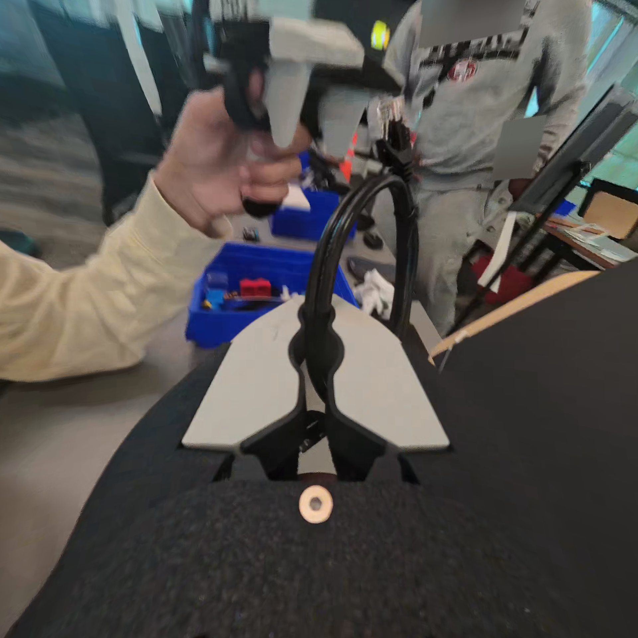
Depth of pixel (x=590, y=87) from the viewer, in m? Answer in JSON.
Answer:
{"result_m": 4.356}
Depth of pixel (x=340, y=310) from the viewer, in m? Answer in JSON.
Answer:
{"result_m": 0.113}
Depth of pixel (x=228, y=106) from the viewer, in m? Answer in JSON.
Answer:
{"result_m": 0.183}
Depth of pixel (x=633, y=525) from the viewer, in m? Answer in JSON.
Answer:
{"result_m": 0.202}
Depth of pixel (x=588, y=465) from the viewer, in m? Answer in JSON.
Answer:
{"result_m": 0.233}
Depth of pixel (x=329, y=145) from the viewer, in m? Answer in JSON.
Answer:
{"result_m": 0.227}
